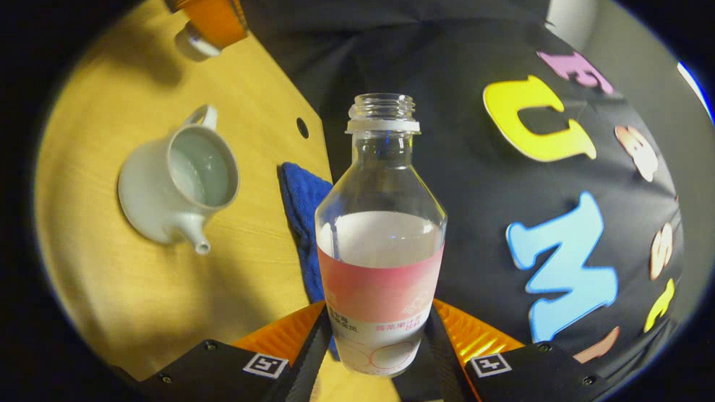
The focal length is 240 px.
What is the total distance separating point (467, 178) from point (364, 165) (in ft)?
1.385

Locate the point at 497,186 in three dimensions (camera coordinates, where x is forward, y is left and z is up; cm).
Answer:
(42.2, -29.2, 3.7)

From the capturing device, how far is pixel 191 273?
130mm

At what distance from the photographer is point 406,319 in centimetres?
9.6

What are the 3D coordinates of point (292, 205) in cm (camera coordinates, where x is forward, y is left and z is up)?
(30.1, 8.7, -0.7)

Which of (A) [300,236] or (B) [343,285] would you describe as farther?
(A) [300,236]

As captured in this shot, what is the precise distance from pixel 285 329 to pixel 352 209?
8.2 centimetres

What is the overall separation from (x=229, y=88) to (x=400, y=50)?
0.488 m

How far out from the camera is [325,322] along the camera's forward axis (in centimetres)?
11.8

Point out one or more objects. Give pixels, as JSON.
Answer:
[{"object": "open white teapot", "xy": [177, 188]}, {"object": "clear plastic water bottle", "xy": [379, 241]}]

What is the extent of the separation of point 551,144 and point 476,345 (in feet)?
1.869

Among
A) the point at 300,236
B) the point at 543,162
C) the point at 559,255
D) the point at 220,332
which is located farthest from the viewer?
the point at 543,162

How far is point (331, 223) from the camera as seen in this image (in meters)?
0.091

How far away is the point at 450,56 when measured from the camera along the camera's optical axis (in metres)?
0.491

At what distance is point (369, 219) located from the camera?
8.6 cm

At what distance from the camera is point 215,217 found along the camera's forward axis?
17.9 centimetres

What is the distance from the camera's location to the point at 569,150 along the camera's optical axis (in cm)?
37.5

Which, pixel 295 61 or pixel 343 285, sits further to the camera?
pixel 295 61
